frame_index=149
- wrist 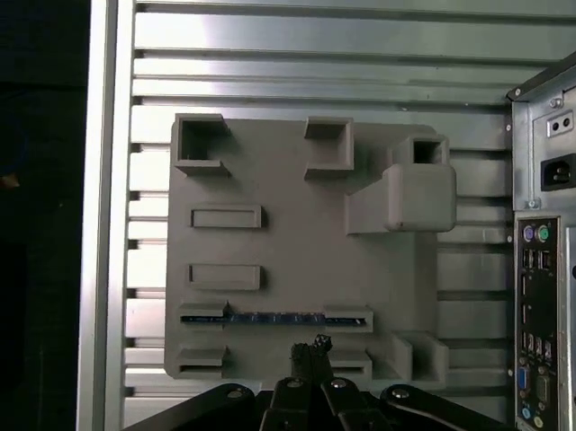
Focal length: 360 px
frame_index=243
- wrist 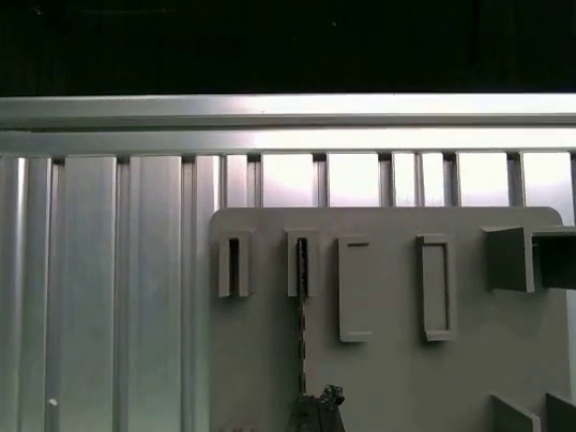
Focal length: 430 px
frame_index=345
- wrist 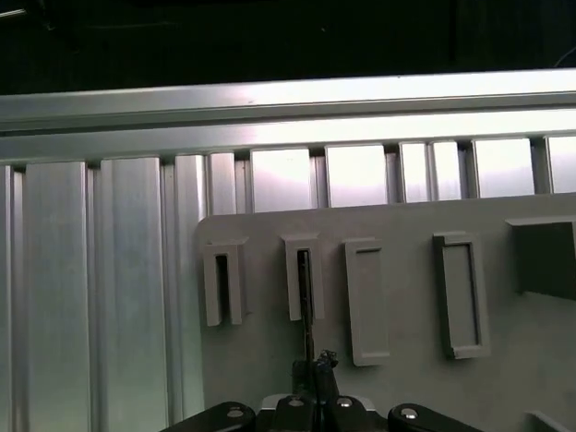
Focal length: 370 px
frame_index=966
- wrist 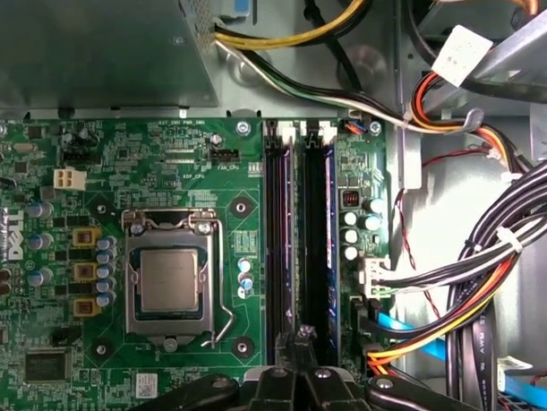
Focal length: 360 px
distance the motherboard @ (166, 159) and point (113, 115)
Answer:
1.7 in.
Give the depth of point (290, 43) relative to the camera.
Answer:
6.6 in.
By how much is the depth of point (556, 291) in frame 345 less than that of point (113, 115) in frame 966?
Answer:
1.7 in.
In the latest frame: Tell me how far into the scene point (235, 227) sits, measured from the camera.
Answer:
7.5 in.
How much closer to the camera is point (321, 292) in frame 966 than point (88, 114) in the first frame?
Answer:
4.2 in.
